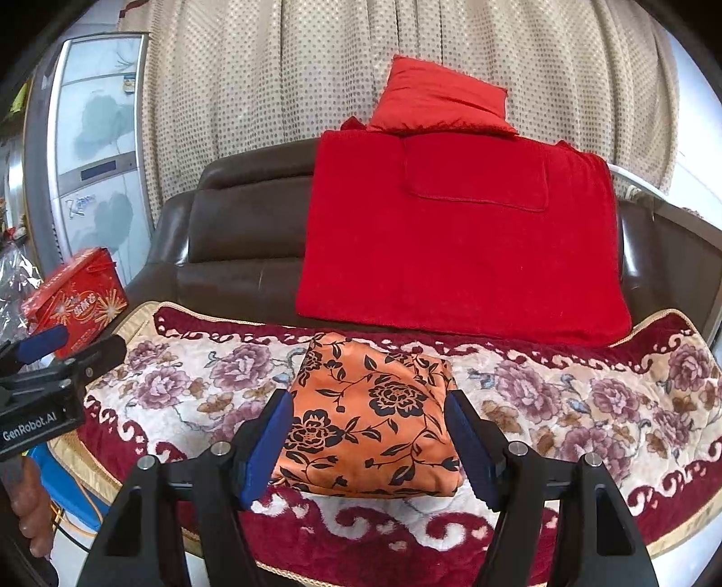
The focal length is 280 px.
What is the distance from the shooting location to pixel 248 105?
715 mm

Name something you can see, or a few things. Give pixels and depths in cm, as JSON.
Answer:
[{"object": "red cushion", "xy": [440, 100], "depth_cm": 59.1}, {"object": "orange cloth", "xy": [372, 418], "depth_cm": 32.0}, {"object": "brown sofa", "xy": [243, 226], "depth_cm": 70.4}, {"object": "red blanket", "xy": [460, 235], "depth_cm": 59.1}]

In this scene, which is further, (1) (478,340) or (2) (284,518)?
(1) (478,340)

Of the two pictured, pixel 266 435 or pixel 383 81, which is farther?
pixel 383 81

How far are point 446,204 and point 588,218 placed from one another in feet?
1.320

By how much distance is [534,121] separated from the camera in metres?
0.667

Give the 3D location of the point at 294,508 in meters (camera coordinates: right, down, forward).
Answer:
(-0.084, 0.222, 0.261)

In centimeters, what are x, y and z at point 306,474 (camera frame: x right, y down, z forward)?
(-6.2, 16.5, 25.4)

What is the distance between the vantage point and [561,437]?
31.1 cm

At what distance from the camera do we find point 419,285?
0.607 meters

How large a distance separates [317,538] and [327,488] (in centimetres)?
6.6

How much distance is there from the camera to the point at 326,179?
63.4cm

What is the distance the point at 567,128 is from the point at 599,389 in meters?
0.881

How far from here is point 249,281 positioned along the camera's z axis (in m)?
0.657

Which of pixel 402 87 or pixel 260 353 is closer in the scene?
pixel 260 353

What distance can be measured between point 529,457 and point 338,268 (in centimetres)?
58.7

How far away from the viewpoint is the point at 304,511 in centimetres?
25.9

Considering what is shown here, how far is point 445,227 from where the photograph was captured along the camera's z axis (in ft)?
1.965
